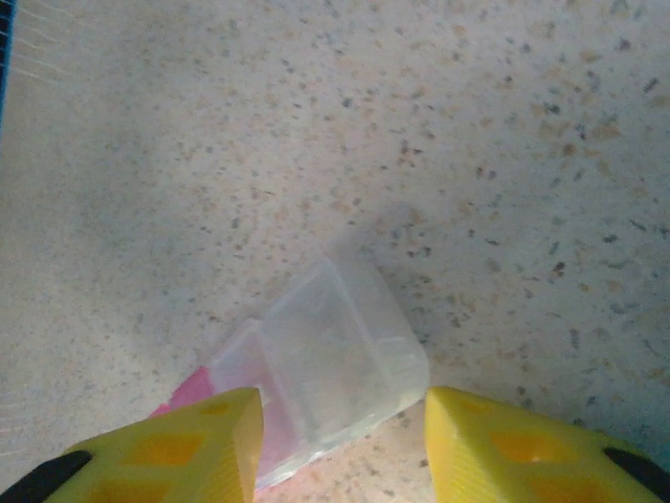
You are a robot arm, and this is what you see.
Input: What depth does the camera see the point at column 526, row 152 at?
A: 9.0 cm
B: 16.0 cm
C: 5.1 cm
Output: A
Input: Depth reading at the point at column 56, row 322?
A: 14.7 cm
B: 28.4 cm
Output: B
Input: Are the camera and the point at column 597, row 123 separated by more than 18 cm?
A: Yes
B: No
Output: B
Input: What's the straight distance from the point at column 290, row 72 over to the point at column 526, row 152?
A: 8.9 cm
B: 13.6 cm
Output: A
Input: Which of these is closer to the viewer: the point at column 514, row 341 or the point at column 169, row 181?
A: the point at column 169, row 181
B: the point at column 514, row 341
Output: B
Input: Check whether the distance from the camera to the point at column 290, row 72 exceeds 6 cm.
A: No
B: Yes
Output: B
Input: How far is the point at column 56, row 322 to the point at column 169, row 181?
A: 16.9 cm
B: 25.0 cm
Output: A
